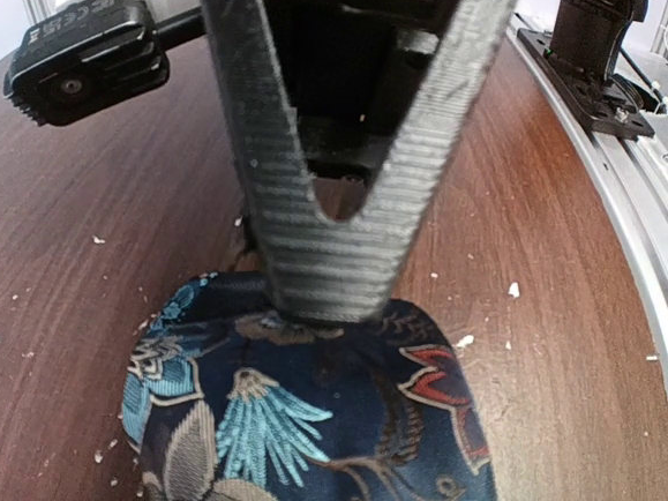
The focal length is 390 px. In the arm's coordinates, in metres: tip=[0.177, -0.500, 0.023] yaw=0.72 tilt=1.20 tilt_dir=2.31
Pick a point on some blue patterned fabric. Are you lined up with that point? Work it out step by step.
Blue patterned fabric: at (250, 405)
Going straight down, the gripper lands at: (312, 437)
Error right in the picture ≈ -0.007 m
Error up in the picture ≈ -0.009 m (measured in the arm's xy plane; from this camera angle, the point appears above the landing spot)
Picture right, in the arm's axes = (cos(yaw), sin(yaw)) = (cos(0.72), sin(0.72)) = (0.752, 0.659)
Picture up, in the arm's axes = (-sin(yaw), cos(yaw)) = (-0.659, 0.752)
Move = error right * picture right + error up * picture up = -0.007 * (0.752, 0.659) + (-0.009) * (-0.659, 0.752) = (0.001, -0.011) m
Target = tip + move = (0.177, -0.500) + (0.001, -0.011) = (0.178, -0.511) m
Distance to move = sqrt(0.001^2 + (-0.011)^2) = 0.011 m
Lined up (within 0.02 m)? 0.011 < 0.02, so yes
